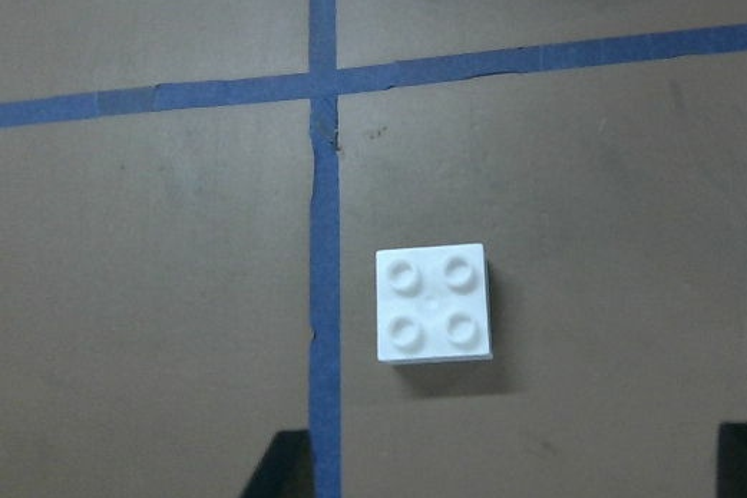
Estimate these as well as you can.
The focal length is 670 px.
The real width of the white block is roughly 31mm.
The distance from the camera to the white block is 190mm.
